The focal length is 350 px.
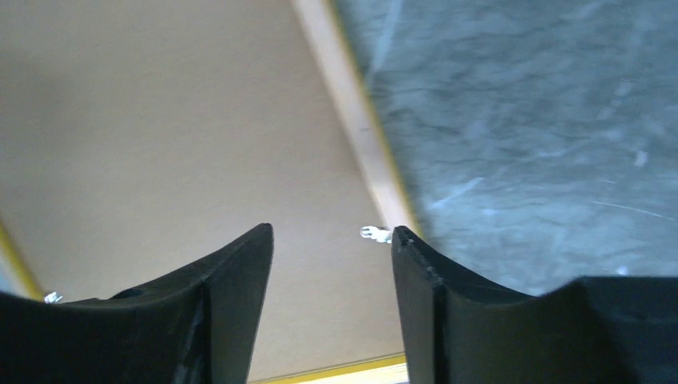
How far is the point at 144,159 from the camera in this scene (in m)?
0.254

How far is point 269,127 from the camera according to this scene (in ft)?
0.746

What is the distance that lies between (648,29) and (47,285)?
459 mm

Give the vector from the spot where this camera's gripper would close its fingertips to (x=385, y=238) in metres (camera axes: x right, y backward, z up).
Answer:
(0.032, -0.076, -0.013)

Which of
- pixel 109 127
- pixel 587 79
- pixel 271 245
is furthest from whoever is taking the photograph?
pixel 109 127

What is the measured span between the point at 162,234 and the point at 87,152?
0.085 meters

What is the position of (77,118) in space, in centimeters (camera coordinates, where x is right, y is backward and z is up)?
(-20.0, -25.7, 5.4)

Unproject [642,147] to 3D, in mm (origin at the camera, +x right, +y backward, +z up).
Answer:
(162, -186, 23)

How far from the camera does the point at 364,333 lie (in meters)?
0.244

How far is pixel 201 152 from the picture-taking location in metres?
0.242

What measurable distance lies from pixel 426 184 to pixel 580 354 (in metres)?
0.183

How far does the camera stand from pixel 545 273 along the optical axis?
0.214 metres

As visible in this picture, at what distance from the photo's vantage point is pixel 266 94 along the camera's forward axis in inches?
8.75

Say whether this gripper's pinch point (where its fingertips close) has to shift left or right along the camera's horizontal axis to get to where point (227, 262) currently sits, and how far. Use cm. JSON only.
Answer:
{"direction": "left", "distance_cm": 2.8}

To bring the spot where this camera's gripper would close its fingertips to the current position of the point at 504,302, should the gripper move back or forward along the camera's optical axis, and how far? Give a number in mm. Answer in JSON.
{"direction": "back", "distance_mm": 83}

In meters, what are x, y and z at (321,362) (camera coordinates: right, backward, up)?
(-0.018, -0.258, -0.129)

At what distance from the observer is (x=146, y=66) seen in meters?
0.235

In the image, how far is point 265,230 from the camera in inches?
5.38

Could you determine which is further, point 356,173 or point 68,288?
point 68,288

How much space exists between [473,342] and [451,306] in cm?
1.1

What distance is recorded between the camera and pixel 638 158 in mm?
188

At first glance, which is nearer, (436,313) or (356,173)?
(436,313)

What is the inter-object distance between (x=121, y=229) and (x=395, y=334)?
226mm

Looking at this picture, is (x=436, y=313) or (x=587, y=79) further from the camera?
(x=587, y=79)

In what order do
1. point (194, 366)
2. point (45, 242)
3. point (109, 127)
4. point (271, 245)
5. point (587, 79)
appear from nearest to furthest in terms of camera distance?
point (194, 366)
point (271, 245)
point (587, 79)
point (109, 127)
point (45, 242)

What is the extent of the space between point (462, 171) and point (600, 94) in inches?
3.21

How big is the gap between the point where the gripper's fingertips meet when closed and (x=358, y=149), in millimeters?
84
